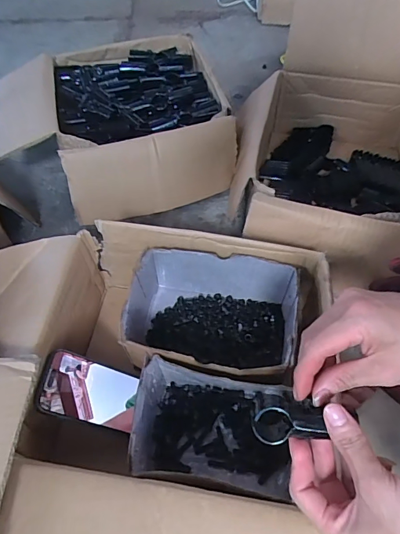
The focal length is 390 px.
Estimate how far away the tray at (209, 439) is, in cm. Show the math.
Opposite edges: (132, 422), (289, 451)
Physical size ≈ 18.0 cm
Apparent size = sqrt((289 - 132)^2 + (451 - 422)^2) = 160 px
Depth = focal length * physical size / apparent size = 390 * 18.0 / 160 = 43.9 cm
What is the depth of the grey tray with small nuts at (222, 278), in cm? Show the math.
Opposite edges: (122, 312), (297, 311)
Physical size ≈ 23.2 cm
Apparent size = sqrt((297 - 122)^2 + (312 - 311)^2) = 175 px
Depth = focal length * physical size / apparent size = 390 * 23.2 / 175 = 51.7 cm
